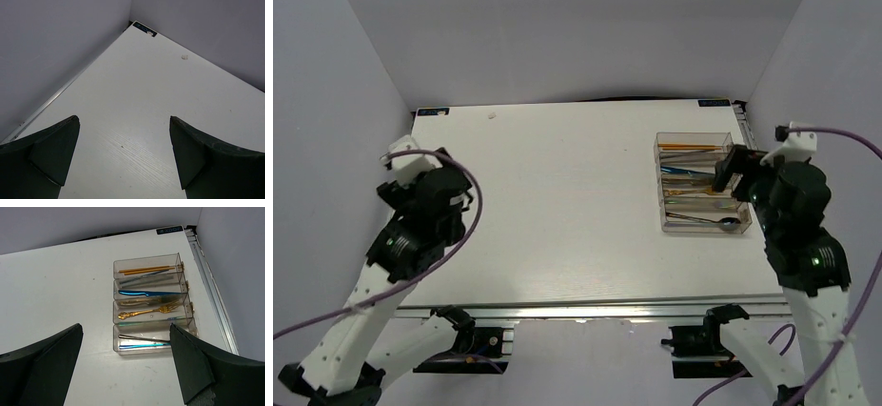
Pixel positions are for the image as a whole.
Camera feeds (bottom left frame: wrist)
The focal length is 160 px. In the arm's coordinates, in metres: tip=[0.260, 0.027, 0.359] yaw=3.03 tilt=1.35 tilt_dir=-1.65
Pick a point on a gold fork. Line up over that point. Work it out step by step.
Gold fork: at (147, 310)
Spot straight below the gripper: (145, 368)
Gap right in the picture ≈ 0.010 m
Gap up in the picture ≈ 0.181 m
Picture right, in the arm's axes = (cos(yaw), sin(yaw)) = (cos(3.03), sin(3.03)) = (-0.994, 0.111)
Picture up, in the arm's axes = (-sin(yaw), cos(yaw)) = (-0.111, -0.994)
Move = gap right × picture right + gap up × picture up = 0.010 × (-0.994, 0.111) + 0.181 × (-0.111, -0.994) = (-0.030, -0.179) m
Target = tip + move = (0.260, 0.027) + (-0.030, -0.179) = (0.230, -0.152) m
Length of the move = √((-0.030)² + (-0.179)²) = 0.181 m
Already lined up (within 0.02 m)? 0.181 ≥ 0.02, so no
